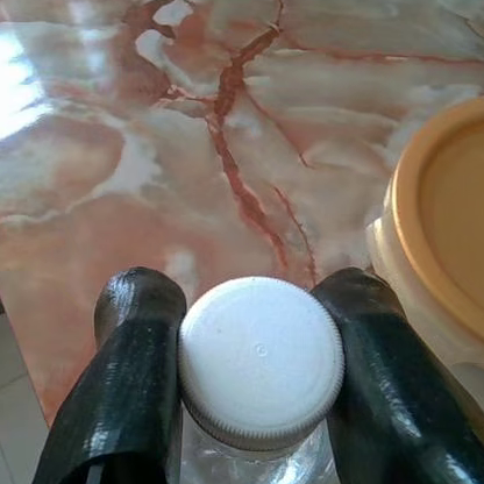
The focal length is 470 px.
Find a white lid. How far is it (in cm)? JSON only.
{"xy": [262, 353], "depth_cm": 7.7}
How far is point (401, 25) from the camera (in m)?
0.311
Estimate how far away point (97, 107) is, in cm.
28.2
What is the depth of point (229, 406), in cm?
7.3
